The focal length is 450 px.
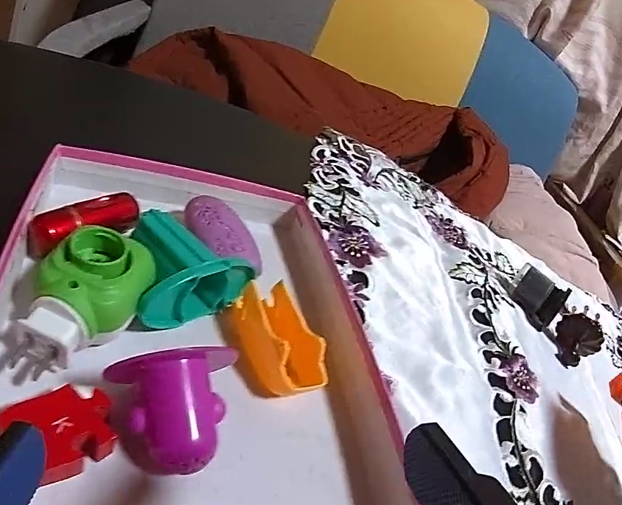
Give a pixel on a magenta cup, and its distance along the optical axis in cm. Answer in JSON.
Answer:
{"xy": [171, 416], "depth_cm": 15.2}

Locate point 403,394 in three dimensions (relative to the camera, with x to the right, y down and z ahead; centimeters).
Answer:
(5.9, 8.5, 26.7)

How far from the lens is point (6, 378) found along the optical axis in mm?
155

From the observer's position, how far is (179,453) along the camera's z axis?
14.9cm

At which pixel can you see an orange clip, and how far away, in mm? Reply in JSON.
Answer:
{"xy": [278, 343], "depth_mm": 218}

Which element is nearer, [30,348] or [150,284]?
[30,348]

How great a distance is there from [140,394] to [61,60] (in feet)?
1.49

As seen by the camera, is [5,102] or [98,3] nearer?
[5,102]

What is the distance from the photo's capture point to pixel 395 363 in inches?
11.23

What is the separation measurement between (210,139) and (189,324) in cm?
23.7

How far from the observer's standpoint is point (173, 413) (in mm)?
152

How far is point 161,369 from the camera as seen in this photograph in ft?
0.52

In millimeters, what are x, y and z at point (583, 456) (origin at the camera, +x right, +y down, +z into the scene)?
(255, 169, 323)

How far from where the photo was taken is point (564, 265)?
0.80 metres

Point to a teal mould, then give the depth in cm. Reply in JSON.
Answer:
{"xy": [186, 276], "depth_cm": 20.6}

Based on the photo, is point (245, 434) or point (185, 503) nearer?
point (185, 503)

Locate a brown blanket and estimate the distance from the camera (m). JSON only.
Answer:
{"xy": [301, 89], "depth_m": 0.771}

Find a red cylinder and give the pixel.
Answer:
(79, 219)

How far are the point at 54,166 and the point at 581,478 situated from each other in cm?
47.0

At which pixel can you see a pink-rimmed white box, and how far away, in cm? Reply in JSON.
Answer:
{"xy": [374, 360], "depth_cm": 23.2}

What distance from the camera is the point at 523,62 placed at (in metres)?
1.04

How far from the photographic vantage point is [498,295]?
1.507 feet

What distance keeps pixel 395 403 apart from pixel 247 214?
0.558 ft
